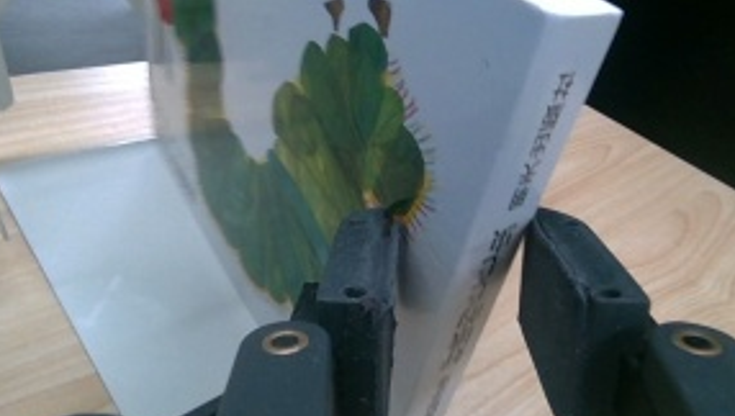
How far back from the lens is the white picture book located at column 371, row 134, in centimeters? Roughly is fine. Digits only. 10
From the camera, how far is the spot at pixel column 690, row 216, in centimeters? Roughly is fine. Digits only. 29
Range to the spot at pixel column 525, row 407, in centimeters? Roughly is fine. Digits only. 18
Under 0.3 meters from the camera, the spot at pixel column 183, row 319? yes
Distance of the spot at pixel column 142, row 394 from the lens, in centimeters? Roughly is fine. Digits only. 16
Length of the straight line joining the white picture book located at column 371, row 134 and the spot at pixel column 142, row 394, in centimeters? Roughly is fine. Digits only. 11
